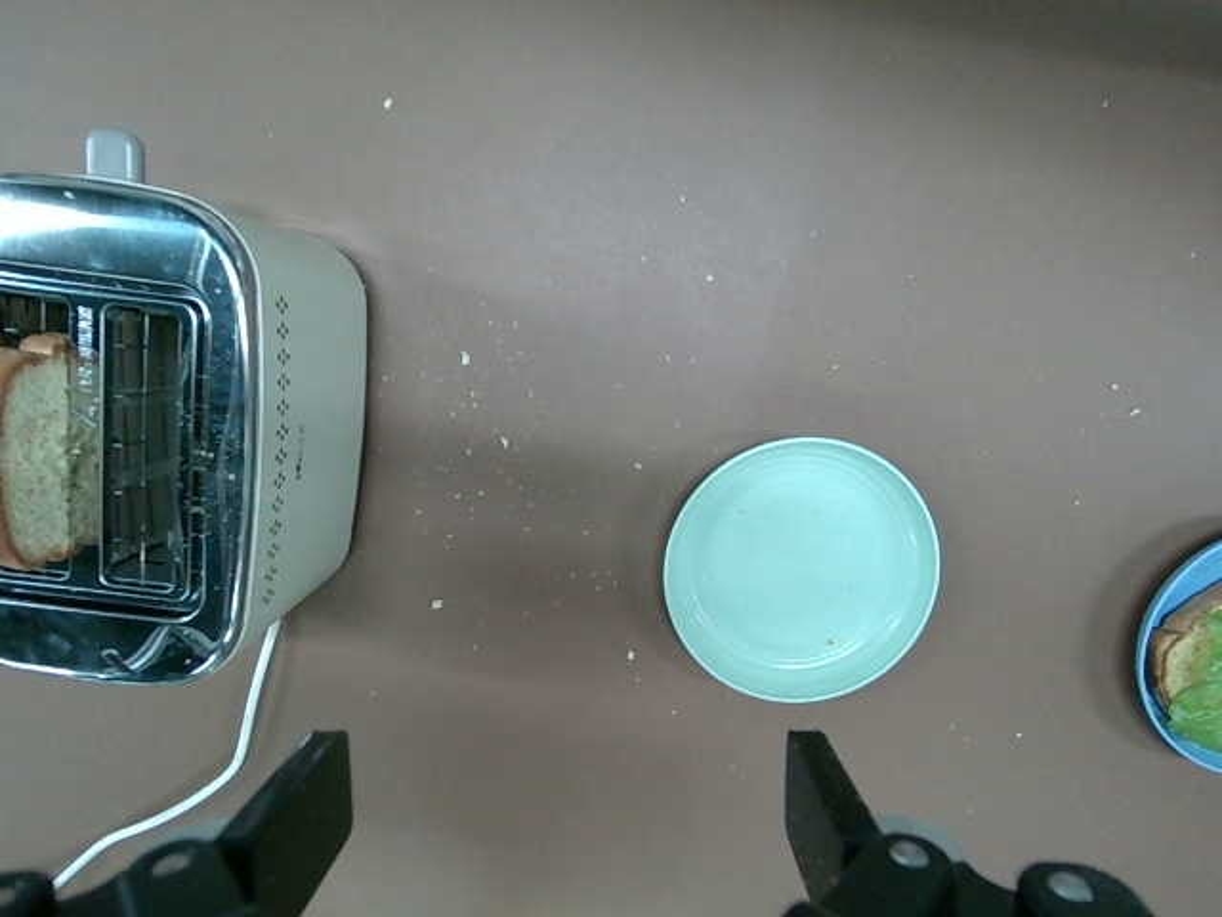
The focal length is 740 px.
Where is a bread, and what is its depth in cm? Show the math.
Pixel: (48, 449)
Opposite edges: (49, 335), (49, 560)
Apparent size = 560 - 335 = 225 px
Actual size ≈ 10.5 cm
Depth = focal length · actual size / apparent size = 740 · 10.5 / 225 = 34.5 cm
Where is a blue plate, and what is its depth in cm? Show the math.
Pixel: (804, 562)
Opposite edges: (665, 570), (938, 570)
Apparent size = 938 - 665 = 273 px
Actual size ≈ 19.9 cm
Depth = focal length · actual size / apparent size = 740 · 19.9 / 273 = 53.9 cm
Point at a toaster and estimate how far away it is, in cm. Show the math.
Pixel: (214, 323)
Opposite edges: (183, 195), (183, 681)
Apparent size = 681 - 195 = 486 px
Actual size ≈ 24.0 cm
Depth = focal length · actual size / apparent size = 740 · 24.0 / 486 = 36.5 cm
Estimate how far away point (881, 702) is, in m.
0.57
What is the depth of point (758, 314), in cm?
52.1
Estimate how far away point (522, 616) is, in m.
0.56
